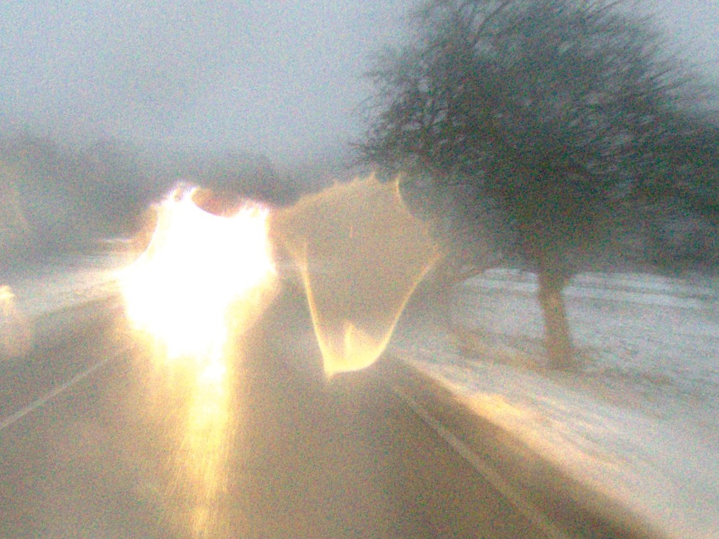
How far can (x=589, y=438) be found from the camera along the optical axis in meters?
9.19

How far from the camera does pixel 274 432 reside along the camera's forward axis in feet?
30.1

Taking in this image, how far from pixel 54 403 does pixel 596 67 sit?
12.6 meters

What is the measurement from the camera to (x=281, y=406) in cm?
1059

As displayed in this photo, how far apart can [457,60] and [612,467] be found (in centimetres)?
1233

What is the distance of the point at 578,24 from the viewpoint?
1977 centimetres

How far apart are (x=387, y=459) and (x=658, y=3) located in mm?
15257

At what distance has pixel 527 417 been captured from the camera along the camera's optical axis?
9906 mm

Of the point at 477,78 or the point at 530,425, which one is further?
the point at 477,78

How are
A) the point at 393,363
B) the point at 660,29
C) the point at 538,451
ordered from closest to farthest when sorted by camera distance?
the point at 538,451 < the point at 393,363 < the point at 660,29

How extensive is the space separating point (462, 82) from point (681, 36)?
4.82 m

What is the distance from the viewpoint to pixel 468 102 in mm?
20029

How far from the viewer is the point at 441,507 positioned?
6.65 meters

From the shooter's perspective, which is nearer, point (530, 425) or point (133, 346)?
point (530, 425)

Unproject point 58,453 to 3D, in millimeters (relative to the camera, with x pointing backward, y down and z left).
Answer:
(-8075, 1387, 2382)

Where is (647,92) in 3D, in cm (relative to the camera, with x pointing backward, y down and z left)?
(-1917, -304, -519)

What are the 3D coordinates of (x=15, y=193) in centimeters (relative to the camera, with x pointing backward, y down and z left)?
(-2642, -188, 897)

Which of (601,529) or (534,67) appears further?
(534,67)

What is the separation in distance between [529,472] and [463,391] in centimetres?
420

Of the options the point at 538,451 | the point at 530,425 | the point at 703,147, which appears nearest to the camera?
the point at 538,451

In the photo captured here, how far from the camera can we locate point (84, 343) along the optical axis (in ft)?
60.5

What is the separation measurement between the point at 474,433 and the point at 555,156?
38.0 ft

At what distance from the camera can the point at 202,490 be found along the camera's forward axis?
6.76m
